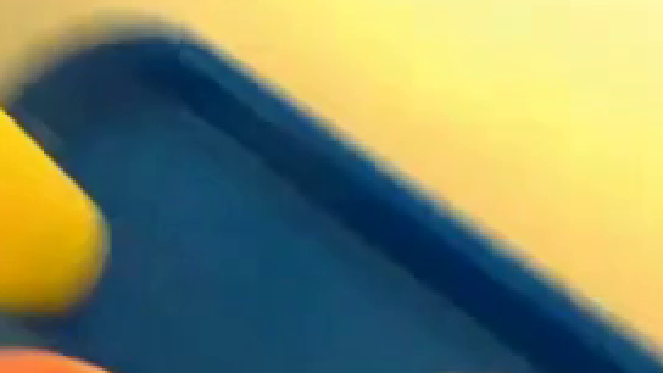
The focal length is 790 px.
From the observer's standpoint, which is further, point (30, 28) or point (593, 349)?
point (30, 28)

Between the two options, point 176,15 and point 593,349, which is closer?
point 593,349

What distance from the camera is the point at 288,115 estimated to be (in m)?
0.287

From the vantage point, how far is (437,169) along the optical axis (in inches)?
10.79

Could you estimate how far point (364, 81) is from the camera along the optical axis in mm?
296

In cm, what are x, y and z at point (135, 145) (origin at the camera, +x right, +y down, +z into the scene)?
(-7.4, -1.5, 31.7)

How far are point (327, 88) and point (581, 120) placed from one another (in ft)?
0.304

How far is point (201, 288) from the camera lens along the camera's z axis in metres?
0.285

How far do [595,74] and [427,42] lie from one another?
0.203ft

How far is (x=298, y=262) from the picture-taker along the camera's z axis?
10.97 inches

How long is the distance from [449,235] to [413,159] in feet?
0.118

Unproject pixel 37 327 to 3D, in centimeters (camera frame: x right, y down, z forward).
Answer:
(-10.7, 5.2, 29.7)

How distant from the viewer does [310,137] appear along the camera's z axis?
28.1cm

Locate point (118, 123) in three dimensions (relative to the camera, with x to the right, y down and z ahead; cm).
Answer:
(-8.2, -2.4, 32.4)

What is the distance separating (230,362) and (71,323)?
0.212 feet

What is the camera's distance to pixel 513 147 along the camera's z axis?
27.0 cm

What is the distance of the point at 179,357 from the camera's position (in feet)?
0.905

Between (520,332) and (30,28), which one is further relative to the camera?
(30,28)

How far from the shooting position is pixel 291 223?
0.286m

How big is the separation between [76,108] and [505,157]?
0.563ft

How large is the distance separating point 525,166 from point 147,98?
151 mm
